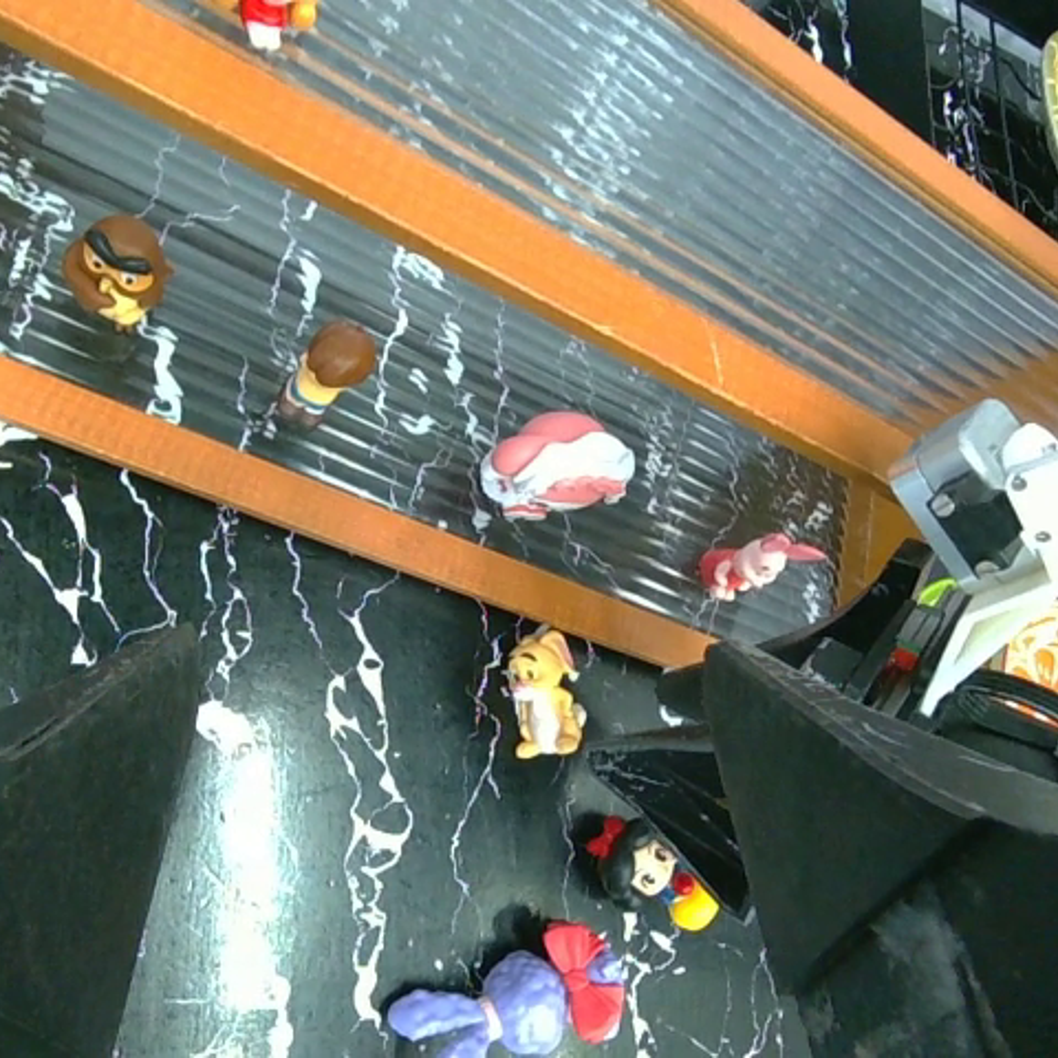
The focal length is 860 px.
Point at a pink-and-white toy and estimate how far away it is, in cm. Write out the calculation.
Position in the image: (730, 571)
Edge pixels: (704, 582), (797, 542)
Span in pixels = √((797 − 704)² + (582 − 542)²) = 101 px
Physical span ≈ 4.6 cm
Distance = focal length × physical span ÷ span in pixels = 860 × 4.6 ÷ 101 = 39.2 cm
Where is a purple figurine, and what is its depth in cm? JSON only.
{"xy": [534, 992], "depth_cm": 32.5}
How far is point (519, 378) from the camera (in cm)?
40.6
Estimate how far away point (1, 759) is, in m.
0.084
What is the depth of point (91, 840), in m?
0.103
